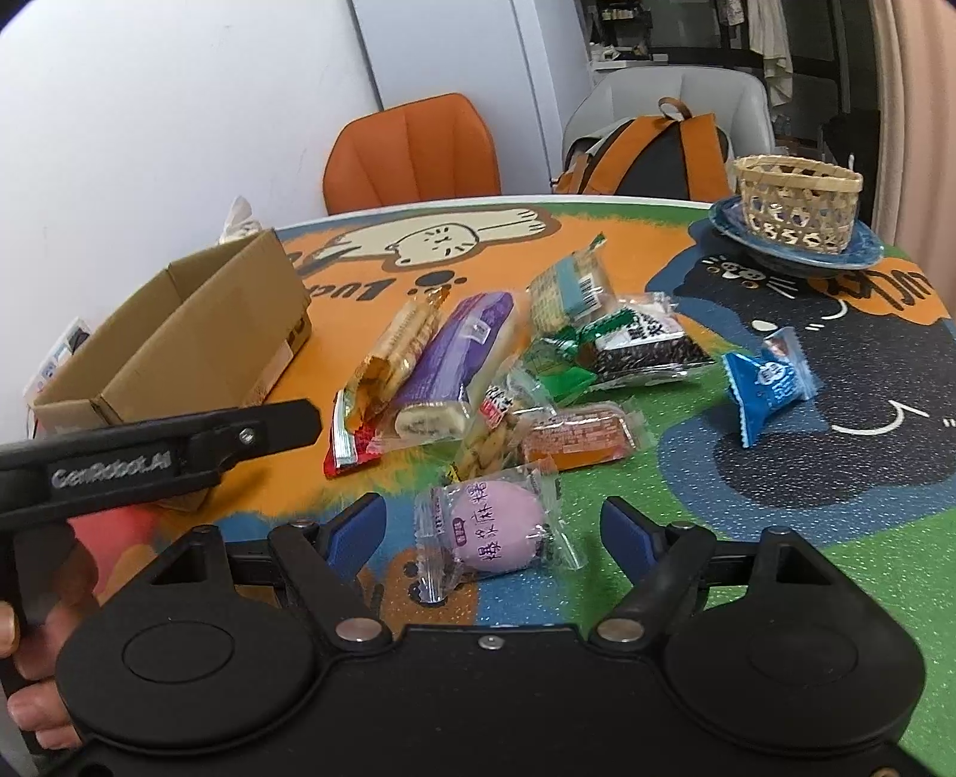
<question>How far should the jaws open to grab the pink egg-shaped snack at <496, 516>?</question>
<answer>3.4 centimetres</answer>
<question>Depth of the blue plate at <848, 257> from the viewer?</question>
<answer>Approximately 24.1 centimetres.</answer>
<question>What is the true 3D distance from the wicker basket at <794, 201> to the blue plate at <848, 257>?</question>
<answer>I get 6.0 centimetres.</answer>
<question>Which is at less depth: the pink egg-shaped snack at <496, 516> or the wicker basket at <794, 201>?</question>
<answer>The nearer one is the pink egg-shaped snack.</answer>
